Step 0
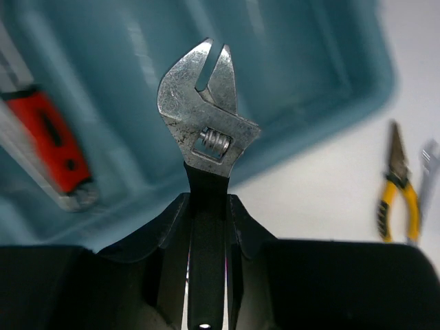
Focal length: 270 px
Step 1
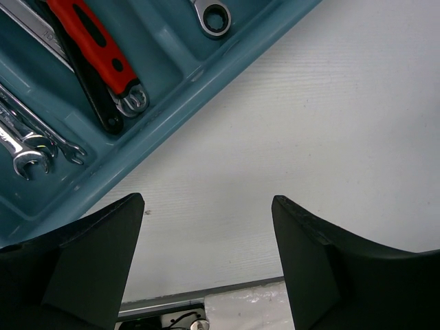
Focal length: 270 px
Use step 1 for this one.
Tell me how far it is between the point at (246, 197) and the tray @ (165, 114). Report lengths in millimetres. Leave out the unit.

183

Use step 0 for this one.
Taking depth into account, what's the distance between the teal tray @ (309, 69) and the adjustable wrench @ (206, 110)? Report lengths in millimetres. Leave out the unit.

208

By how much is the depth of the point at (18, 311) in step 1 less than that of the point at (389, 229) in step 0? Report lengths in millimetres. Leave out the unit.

296

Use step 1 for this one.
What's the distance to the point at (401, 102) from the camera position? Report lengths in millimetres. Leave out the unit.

368

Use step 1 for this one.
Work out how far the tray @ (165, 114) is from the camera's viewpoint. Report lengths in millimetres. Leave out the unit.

235

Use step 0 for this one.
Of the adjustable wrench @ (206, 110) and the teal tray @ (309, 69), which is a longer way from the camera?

teal tray

